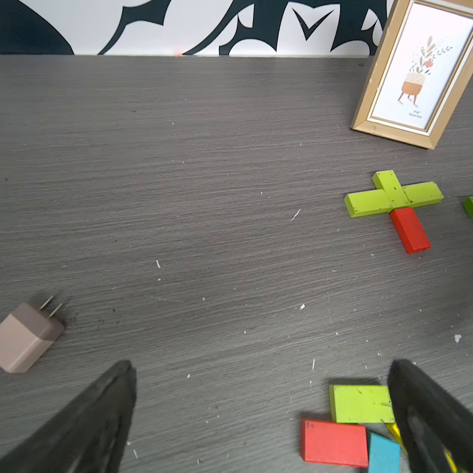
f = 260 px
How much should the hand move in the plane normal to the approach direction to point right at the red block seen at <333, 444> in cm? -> 7.1 cm right, then 19.0 cm down.
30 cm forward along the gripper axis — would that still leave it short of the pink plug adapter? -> No.
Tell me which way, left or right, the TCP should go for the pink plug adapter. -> Left.
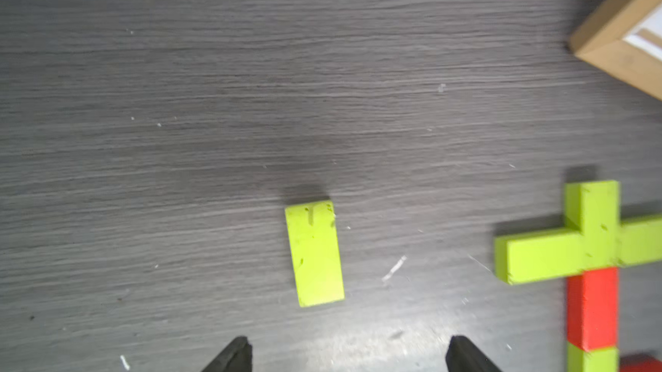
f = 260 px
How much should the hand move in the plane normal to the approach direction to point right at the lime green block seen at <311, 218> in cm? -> 2.0 cm left, then 1.2 cm up.
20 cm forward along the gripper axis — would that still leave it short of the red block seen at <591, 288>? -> No.
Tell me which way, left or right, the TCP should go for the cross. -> Right.
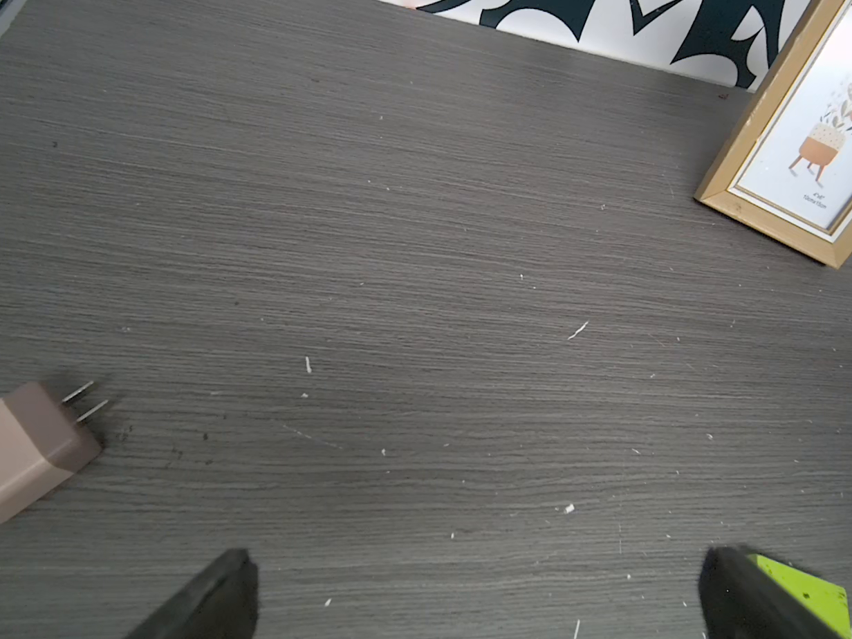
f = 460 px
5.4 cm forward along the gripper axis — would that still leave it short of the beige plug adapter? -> Yes.
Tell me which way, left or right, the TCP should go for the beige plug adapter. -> Left.
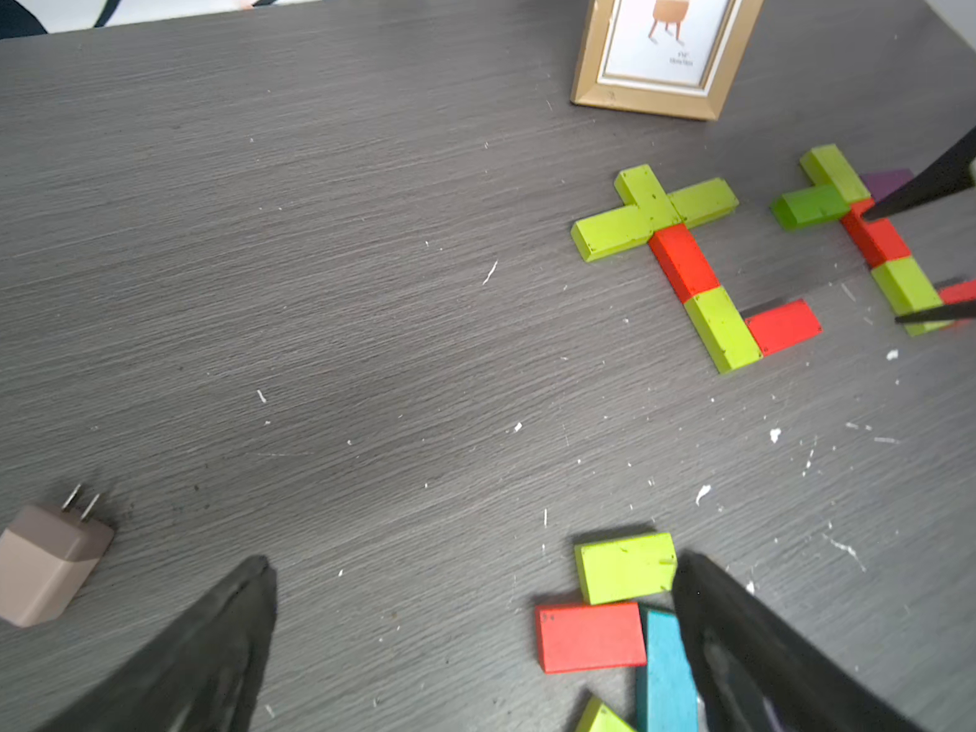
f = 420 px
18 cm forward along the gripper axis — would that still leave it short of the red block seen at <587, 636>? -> No.
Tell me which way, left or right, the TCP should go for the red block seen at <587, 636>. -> Right.
